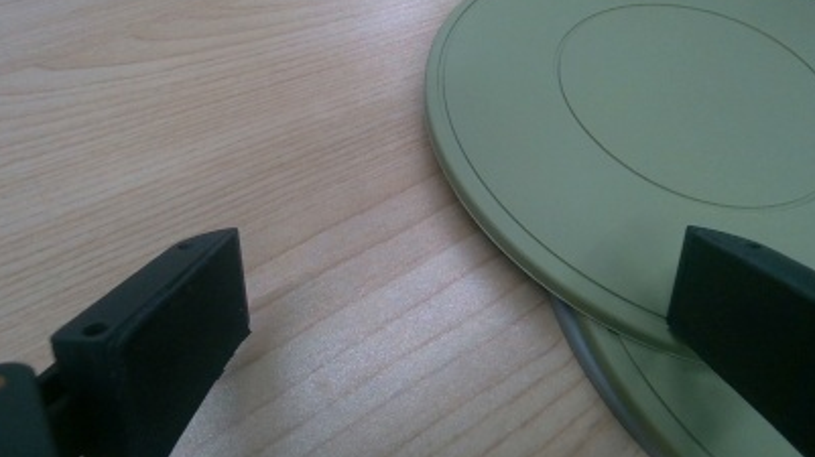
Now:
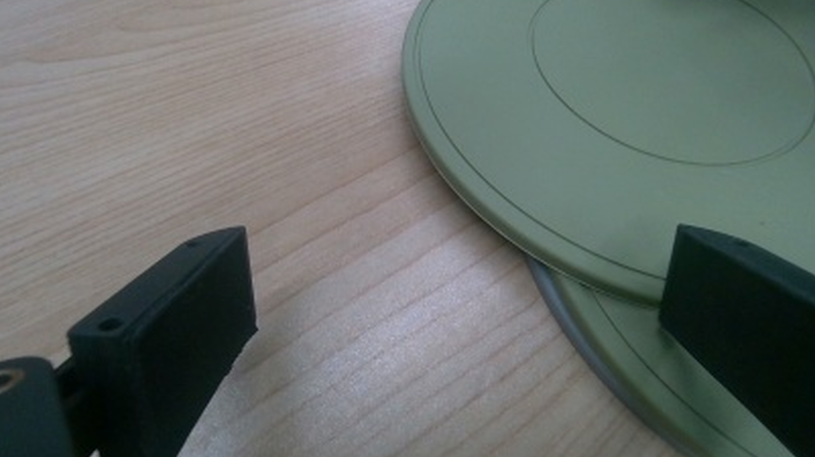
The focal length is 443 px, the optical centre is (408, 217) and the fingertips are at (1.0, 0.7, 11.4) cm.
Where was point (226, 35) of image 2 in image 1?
[243, 48]
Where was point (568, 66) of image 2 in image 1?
[594, 96]
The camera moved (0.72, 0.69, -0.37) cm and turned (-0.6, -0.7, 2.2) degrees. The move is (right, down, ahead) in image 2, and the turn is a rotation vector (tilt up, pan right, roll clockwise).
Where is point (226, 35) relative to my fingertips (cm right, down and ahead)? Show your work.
In image 1: (243, 48)
Lens distortion: small
Without the rotation = (243, 48) rotated by (0.6, 0.7, -2.2) degrees = (242, 50)
Parallax in x = 242 - 226 = 16 px
Pixels from centre = 242 - 408 = -166 px
Depth = (focal length * move right - pixels from centre * move ahead) / parallax = (443 * 0.72 - (-166) * (-0.37)) / 16 = (318.96 - 61.42) / 16 = 257.54 / 16 = 16.1 cm
Right of the camera = (x - centre x) * depth / focal length = (226 - 408) * 16.1 / 443 = -6.6 cm
Down from the camera = (y - centre y) * depth / focal length = (35 - 217) * 16.1 / 443 = -6.6 cm
Offset = (right, down, depth) - fingertips = (-6.6, -6.6, 16.1) - (1.0, 0.7, 11.4) = (-7.6, -7.3, 4.7) cm
Would closing now pinch that exact spot? no
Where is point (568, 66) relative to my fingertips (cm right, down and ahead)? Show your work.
In image 1: (594, 96)
Lens distortion: small
Without the rotation = (594, 96) rotated by (0.6, 0.7, -2.2) degrees = (596, 83)
Parallax in x = 596 - 568 = 28 px
Pixels from centre = 596 - 408 = 188 px
Depth = (focal length * move right - pixels from centre * move ahead) / parallax = (443 * 0.72 - 188 * (-0.37)) / 28 = (318.96 - (-69.56)) / 28 = 388.52 / 28 = 13.9 cm
Right of the camera = (x - centre x) * depth / focal length = (568 - 408) * 13.9 / 443 = 5.0 cm
Down from the camera = (y - centre y) * depth / focal length = (66 - 217) * 13.9 / 443 = -4.7 cm
Offset = (right, down, depth) - fingertips = (5.0, -4.7, 13.9) - (1.0, 0.7, 11.4) = (4.0, -5.4, 2.5) cm
Would closing now pinch that exact spot? no
